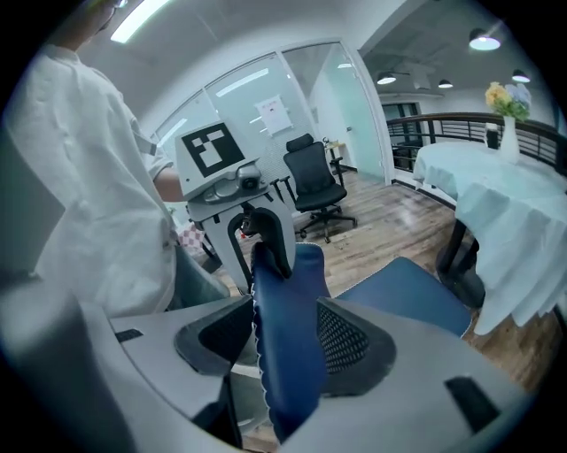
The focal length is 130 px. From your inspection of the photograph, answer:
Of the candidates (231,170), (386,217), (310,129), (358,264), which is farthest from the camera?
(310,129)

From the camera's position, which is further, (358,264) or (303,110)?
(303,110)

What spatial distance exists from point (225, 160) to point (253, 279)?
132 mm

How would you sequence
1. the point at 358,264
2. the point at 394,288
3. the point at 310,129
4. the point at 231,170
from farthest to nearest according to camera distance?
the point at 310,129, the point at 358,264, the point at 394,288, the point at 231,170

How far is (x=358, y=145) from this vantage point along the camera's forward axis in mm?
2076

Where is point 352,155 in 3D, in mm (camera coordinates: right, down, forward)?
(1593, -1784, 2670)

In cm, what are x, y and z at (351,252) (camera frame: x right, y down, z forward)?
(61.0, 19.0, 112.7)

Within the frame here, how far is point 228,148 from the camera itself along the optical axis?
12.6 centimetres

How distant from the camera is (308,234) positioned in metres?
1.633

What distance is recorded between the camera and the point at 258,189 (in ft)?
0.508

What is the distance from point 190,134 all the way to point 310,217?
5.997 feet

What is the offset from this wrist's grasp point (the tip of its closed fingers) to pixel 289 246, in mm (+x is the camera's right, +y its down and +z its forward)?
(14, -35, 55)

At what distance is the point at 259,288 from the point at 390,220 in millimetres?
1585

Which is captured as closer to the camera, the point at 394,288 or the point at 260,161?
the point at 394,288

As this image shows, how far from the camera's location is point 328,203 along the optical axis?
1.193 meters

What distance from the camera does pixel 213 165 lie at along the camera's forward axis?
12.0 centimetres

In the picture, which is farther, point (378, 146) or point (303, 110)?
point (378, 146)

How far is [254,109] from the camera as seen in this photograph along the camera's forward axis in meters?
1.334

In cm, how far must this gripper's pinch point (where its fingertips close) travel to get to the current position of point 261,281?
3.8

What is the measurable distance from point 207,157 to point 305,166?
1.615 m

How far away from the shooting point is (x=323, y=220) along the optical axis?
1480 millimetres

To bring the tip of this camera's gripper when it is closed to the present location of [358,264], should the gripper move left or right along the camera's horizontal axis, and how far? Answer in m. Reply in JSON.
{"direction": "right", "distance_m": 0.619}

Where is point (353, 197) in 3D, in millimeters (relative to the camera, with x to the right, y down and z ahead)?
(1086, -526, 1899)

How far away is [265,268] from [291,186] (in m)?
1.772

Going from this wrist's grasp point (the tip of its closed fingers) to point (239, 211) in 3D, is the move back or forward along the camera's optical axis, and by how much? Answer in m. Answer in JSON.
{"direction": "forward", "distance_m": 0.043}

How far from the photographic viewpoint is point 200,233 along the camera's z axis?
1.408 metres

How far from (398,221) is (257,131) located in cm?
197.8
